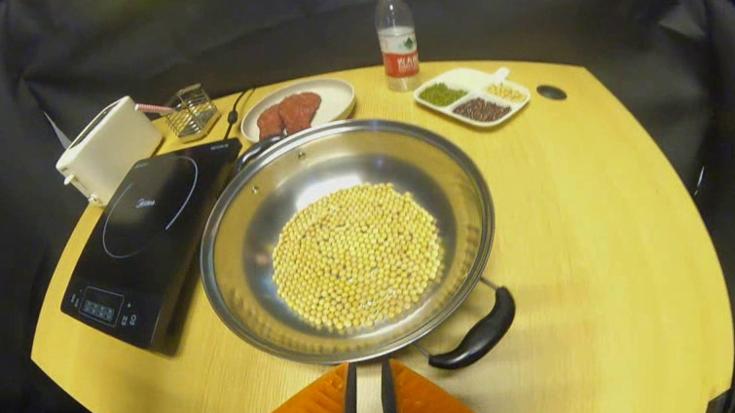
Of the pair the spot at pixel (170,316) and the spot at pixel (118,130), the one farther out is the spot at pixel (118,130).
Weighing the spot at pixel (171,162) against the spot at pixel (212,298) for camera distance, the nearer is the spot at pixel (212,298).
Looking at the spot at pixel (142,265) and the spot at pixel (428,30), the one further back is the spot at pixel (428,30).
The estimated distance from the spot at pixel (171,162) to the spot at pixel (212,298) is 0.323 m.
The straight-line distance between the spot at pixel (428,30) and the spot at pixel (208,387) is 0.735 m.
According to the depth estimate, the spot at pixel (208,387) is 0.236 m from the camera.
